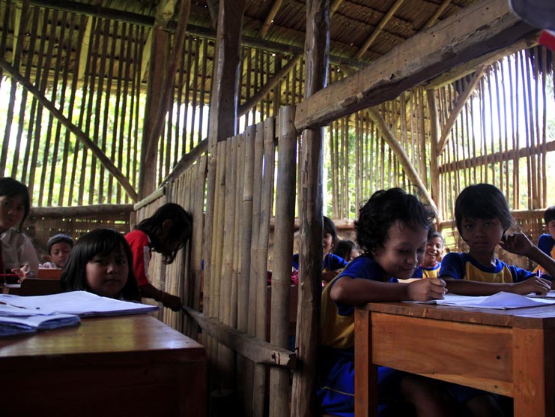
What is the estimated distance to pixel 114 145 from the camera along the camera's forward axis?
6.47m

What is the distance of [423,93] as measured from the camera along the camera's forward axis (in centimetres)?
851

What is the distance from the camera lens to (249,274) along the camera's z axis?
2.58 metres

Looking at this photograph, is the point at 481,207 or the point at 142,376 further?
the point at 481,207

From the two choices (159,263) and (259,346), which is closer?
(259,346)

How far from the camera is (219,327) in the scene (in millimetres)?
2777

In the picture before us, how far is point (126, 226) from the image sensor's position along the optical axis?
657cm

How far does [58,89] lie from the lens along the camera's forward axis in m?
13.5

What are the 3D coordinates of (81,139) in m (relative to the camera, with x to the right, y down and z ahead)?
(-2.54, -0.89, 6.26)

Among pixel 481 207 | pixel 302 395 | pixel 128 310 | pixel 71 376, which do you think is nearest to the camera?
pixel 71 376

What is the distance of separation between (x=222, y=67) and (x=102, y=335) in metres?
2.99

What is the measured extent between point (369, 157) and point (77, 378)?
7773 millimetres

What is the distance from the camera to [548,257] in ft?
8.12

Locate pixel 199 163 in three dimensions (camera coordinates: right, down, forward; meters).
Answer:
(-0.57, -0.33, 3.52)

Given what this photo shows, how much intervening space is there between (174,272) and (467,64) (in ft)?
18.2

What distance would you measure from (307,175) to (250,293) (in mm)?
727

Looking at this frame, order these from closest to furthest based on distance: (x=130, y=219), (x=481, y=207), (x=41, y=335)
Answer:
(x=41, y=335), (x=481, y=207), (x=130, y=219)

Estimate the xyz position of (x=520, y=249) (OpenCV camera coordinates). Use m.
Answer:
(1.24, 0.21, 2.43)

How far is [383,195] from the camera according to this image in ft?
7.01

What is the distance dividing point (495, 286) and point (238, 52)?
2644 mm

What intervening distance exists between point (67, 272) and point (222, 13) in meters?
2.38

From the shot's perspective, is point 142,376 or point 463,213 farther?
point 463,213

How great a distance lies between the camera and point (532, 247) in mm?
2432
